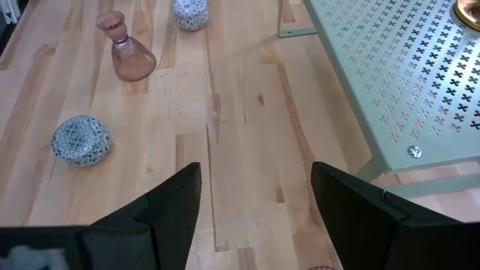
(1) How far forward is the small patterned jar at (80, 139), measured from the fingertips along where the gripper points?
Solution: 0.180 m from the fingertips.
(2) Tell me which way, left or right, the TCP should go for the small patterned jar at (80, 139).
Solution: Looks like left.
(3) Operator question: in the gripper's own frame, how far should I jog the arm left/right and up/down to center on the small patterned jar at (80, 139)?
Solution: The gripper should go 0.206 m to the left and 0.055 m down.
